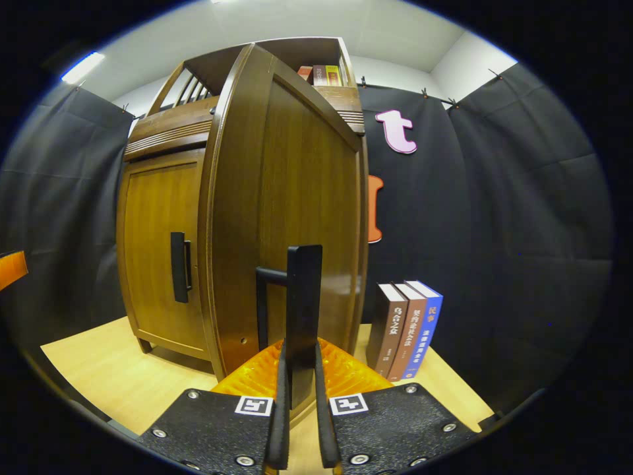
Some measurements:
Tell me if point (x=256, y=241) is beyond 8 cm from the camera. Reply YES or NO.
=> YES
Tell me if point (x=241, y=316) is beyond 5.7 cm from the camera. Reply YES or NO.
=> YES
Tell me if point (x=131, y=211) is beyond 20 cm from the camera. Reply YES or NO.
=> YES
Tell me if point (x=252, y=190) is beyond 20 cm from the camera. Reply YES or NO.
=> NO
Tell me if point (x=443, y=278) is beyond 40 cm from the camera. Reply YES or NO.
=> YES
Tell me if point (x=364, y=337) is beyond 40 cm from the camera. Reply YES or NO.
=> YES
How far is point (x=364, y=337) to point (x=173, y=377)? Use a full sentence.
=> Point (x=364, y=337) and point (x=173, y=377) sit about 62.7 cm from each other.
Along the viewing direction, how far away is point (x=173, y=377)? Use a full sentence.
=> Point (x=173, y=377) appears at a camera distance of 32.8 cm.
